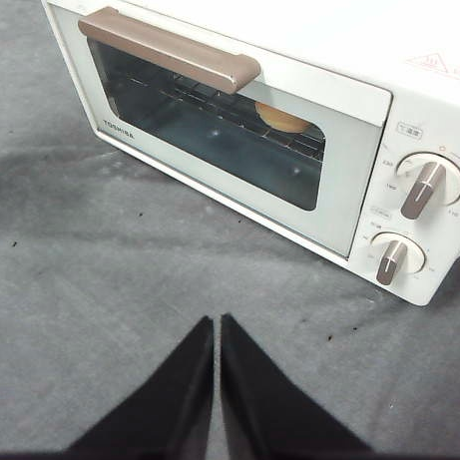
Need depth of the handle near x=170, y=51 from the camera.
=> About 285 millimeters from the camera.
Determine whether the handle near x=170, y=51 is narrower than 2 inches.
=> Yes.
